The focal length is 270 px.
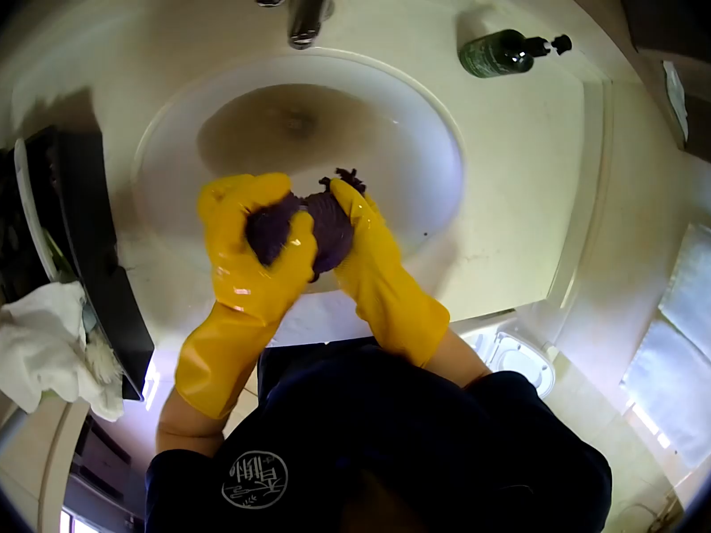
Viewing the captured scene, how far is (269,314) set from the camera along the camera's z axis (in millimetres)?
206

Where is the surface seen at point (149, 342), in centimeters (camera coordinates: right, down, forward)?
(-34.7, 13.1, 35.3)

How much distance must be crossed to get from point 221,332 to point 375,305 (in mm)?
159

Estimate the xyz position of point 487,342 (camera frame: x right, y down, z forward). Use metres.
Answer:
(0.661, 0.385, 1.225)

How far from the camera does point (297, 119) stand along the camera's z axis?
0.403 m

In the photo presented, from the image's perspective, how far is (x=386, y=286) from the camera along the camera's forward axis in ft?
0.909

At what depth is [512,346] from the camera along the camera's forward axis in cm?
112.4

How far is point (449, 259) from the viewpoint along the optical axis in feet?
1.455

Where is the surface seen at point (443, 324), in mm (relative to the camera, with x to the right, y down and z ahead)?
(98, 65, 290)

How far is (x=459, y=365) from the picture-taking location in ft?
0.968

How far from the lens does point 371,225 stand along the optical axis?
0.901 ft

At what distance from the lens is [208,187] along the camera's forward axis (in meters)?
0.180

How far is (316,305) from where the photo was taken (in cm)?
42.0
